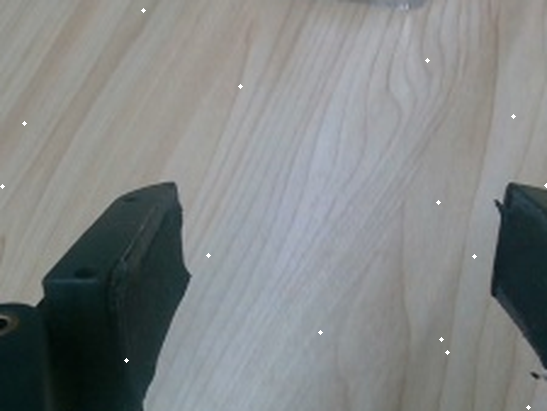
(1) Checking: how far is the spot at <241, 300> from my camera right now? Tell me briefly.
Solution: Depth: 19.1 cm.
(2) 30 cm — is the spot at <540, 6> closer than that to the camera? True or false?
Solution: true
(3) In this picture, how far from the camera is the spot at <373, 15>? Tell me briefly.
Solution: I'd estimate 21.5 cm.
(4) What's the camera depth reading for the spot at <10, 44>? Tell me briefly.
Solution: 28.5 cm, roughly.
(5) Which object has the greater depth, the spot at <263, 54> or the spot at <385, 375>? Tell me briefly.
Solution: The spot at <263, 54> is farther.
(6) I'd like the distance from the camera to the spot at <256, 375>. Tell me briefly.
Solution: Close to 17.9 cm.
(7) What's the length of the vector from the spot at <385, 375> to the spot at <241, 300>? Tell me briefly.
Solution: About 5.7 cm, straight-line.
